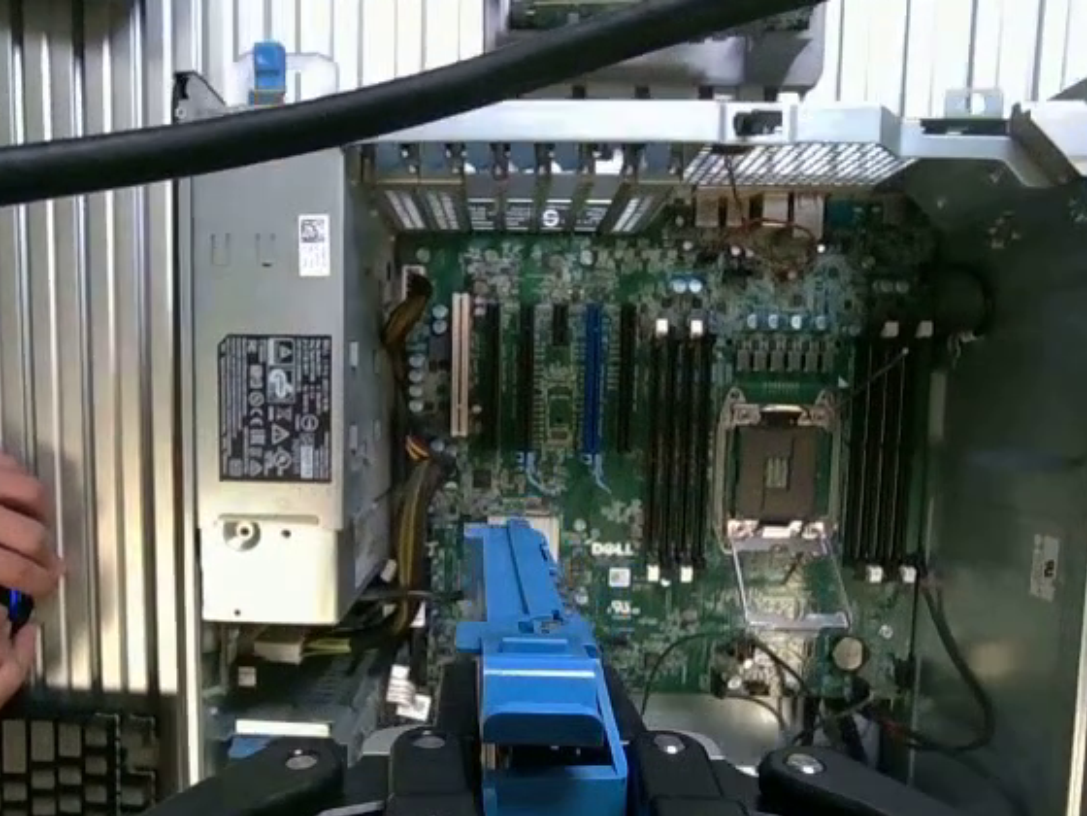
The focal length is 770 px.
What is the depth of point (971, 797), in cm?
41.9
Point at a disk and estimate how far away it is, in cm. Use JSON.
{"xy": [530, 622], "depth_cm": 14.8}
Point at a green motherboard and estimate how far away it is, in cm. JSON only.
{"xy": [705, 445], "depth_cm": 47.4}
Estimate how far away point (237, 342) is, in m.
0.333
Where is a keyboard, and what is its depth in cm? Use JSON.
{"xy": [55, 766], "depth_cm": 50.5}
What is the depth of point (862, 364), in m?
0.467
